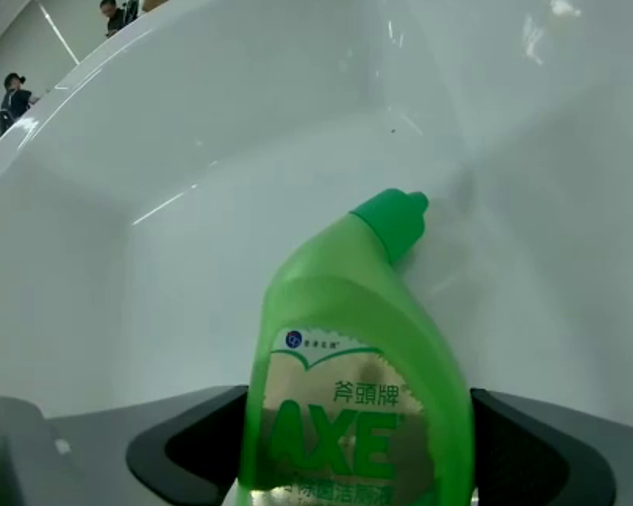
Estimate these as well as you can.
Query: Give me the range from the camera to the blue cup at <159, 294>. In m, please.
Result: No blue cup visible
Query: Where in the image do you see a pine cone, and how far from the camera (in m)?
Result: No pine cone in view
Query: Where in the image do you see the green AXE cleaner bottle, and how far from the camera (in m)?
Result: <352, 434>, 0.060 m
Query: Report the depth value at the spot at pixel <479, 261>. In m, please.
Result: 0.100
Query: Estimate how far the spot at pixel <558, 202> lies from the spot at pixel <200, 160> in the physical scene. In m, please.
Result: 0.215
